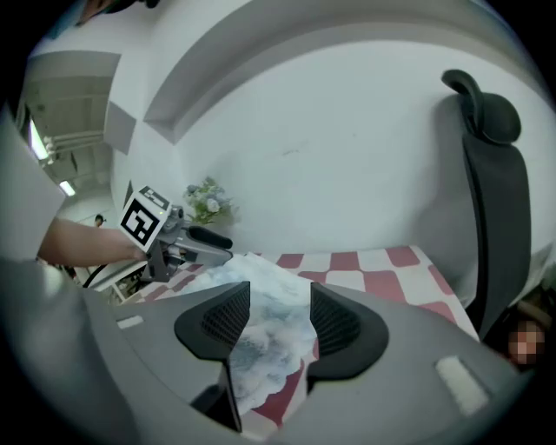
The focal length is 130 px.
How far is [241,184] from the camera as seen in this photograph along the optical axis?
44.8 centimetres

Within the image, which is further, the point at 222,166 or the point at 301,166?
the point at 222,166

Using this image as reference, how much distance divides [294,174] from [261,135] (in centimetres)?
16.2

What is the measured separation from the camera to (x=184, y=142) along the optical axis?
507 mm

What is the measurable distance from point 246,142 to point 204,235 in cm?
32.1

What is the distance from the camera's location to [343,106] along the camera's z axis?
9.86 inches

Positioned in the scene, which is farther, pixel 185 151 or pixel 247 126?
pixel 185 151

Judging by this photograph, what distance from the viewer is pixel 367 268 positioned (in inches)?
9.18

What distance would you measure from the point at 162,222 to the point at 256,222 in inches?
13.32

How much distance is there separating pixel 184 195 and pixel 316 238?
53.5 centimetres

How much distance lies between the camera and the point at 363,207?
1.029ft

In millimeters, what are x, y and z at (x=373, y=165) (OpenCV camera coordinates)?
(239, -134, 272)

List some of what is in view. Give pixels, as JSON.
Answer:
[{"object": "towel", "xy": [261, 335]}]

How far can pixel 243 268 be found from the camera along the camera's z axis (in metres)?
0.213

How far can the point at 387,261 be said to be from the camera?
0.753 feet

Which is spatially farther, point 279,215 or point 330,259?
point 279,215

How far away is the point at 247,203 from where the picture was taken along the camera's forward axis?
464mm

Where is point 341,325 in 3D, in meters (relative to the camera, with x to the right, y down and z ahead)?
(0.036, 0.061, 0.058)
